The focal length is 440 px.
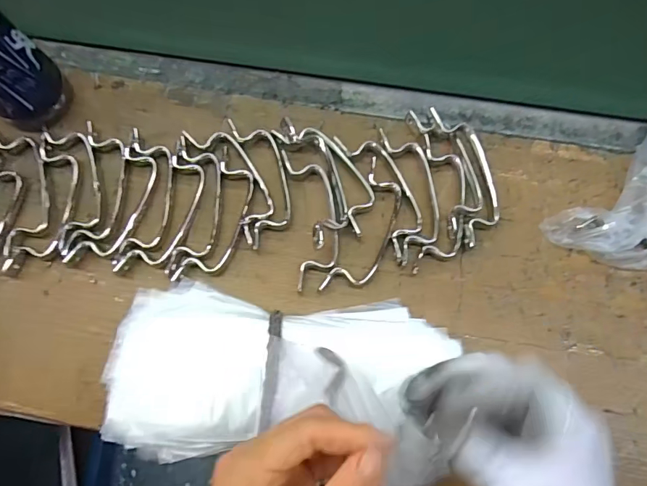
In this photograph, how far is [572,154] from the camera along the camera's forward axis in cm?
40.2

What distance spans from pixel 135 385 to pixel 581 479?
0.954 ft

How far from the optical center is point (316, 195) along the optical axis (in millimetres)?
405

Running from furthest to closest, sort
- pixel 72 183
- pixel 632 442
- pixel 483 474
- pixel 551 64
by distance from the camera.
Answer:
pixel 551 64 > pixel 72 183 > pixel 632 442 > pixel 483 474

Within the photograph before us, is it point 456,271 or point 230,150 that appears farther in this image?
point 230,150

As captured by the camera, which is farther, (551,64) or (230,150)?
(551,64)

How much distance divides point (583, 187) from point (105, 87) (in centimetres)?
46.8

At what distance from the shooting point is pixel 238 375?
33.4 cm

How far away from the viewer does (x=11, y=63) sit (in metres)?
0.379

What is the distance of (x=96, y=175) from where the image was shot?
0.415 m

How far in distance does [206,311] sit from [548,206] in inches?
12.17

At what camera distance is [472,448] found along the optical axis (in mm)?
215

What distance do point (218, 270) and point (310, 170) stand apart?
12.1 centimetres

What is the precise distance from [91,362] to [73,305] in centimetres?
5.2

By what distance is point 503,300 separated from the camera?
1.196 ft

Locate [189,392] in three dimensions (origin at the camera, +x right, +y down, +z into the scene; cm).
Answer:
(-9.9, 11.1, 33.2)

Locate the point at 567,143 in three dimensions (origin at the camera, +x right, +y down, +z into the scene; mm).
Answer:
(230, -94, 406)

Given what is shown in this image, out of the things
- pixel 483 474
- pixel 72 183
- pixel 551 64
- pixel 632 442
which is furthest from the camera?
pixel 551 64

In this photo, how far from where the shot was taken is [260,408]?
329 mm

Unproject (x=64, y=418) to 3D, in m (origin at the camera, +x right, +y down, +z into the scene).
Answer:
(-0.207, 0.140, 0.364)

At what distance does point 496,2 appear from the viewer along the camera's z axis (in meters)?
0.854

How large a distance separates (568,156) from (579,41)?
50.0 cm

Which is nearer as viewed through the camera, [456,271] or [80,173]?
[456,271]
